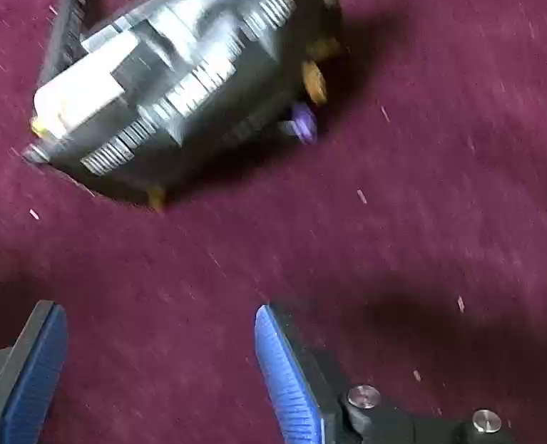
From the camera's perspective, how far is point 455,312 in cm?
13.8

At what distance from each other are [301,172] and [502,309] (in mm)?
90

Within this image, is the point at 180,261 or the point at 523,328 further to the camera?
the point at 180,261

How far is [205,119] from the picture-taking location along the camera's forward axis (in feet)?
0.45

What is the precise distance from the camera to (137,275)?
0.599 feet

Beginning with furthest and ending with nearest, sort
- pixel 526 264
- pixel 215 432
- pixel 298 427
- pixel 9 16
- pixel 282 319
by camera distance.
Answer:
1. pixel 9 16
2. pixel 215 432
3. pixel 526 264
4. pixel 282 319
5. pixel 298 427

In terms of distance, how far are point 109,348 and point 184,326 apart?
4.1 cm

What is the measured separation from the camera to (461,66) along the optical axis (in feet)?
0.49

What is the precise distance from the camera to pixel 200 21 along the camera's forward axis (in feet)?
0.41

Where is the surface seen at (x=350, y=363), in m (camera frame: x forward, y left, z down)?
(0.147, -0.029, 0.049)

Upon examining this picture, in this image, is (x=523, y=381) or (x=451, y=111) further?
(x=451, y=111)

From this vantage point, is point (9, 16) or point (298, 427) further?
point (9, 16)

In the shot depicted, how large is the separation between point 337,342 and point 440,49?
11.6 centimetres

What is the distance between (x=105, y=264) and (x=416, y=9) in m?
0.18

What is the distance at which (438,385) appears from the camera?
135 mm

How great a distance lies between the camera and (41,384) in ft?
0.28

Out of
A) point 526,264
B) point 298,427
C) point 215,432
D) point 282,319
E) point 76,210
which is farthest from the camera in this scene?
point 76,210

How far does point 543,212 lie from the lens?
13.3cm

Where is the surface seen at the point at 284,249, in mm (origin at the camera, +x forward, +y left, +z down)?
(163, -4, 10)

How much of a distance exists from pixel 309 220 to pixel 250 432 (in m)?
0.08

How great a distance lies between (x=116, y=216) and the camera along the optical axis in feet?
0.63

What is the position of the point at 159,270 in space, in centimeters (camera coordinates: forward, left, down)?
(17.9, 4.8, 2.1)

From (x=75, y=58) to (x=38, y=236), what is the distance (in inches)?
3.88
